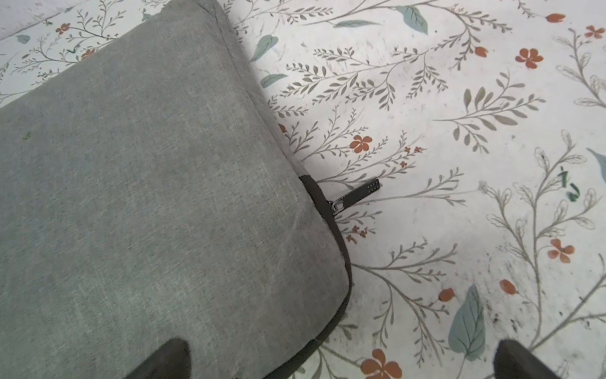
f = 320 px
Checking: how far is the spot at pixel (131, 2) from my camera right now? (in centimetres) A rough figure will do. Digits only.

39

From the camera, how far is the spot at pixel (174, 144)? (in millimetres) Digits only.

224

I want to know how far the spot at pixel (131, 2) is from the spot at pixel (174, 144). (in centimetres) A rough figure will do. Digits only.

27

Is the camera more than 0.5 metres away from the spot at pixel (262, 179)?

no

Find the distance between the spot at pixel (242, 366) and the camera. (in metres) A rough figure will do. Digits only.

0.16

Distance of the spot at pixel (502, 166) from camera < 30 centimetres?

yes

